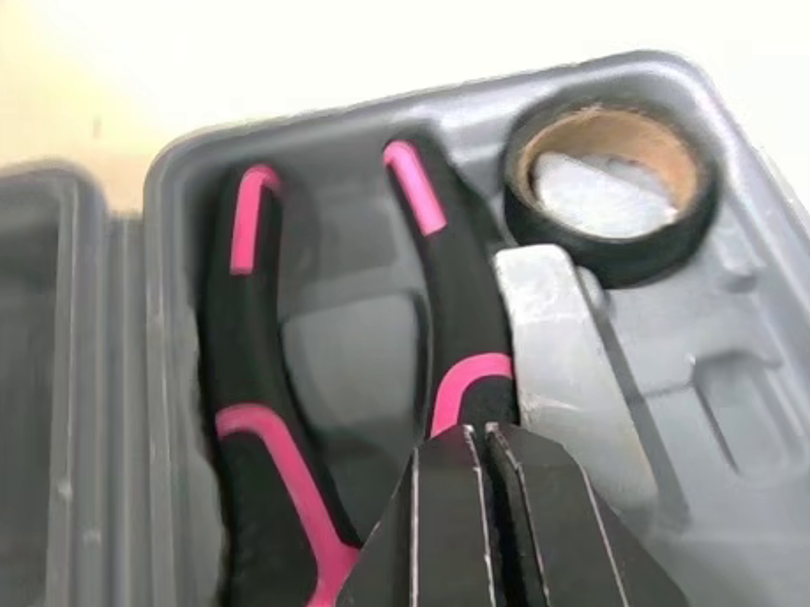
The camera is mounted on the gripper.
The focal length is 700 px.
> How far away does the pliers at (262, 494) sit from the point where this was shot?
0.106 meters
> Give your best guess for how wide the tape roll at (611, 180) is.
0.041 meters
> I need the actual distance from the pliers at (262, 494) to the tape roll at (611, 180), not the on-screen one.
0.089 meters
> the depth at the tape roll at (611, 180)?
0.135 meters
